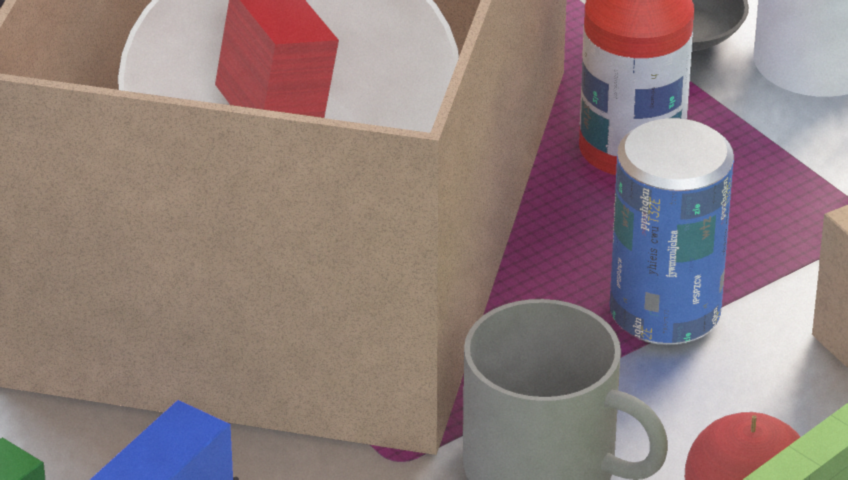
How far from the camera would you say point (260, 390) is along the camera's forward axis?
5.722ft

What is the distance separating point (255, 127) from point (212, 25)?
23.4 cm

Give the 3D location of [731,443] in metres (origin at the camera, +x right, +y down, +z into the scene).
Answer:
(0.164, 0.109, 1.661)

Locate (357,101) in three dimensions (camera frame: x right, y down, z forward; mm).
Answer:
(-40, -83, 1853)

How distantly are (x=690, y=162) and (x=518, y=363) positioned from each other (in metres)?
0.150

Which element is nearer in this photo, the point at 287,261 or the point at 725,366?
the point at 287,261

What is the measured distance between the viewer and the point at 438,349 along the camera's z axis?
1.700m

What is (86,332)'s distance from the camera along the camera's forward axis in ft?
5.731

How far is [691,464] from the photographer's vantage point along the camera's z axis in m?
1.673

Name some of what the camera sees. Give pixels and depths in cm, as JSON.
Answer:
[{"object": "can", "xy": [670, 230], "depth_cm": 176.1}, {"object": "mug", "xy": [548, 426], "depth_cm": 166.8}]

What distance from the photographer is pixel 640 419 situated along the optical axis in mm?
1670

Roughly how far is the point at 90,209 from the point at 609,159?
0.391 meters

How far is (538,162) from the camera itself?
195.7cm

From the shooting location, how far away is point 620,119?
1919 millimetres

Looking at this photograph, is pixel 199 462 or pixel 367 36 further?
pixel 367 36

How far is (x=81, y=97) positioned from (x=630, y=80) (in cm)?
40.1

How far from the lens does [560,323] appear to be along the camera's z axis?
5.667ft

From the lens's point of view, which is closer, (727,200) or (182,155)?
(182,155)
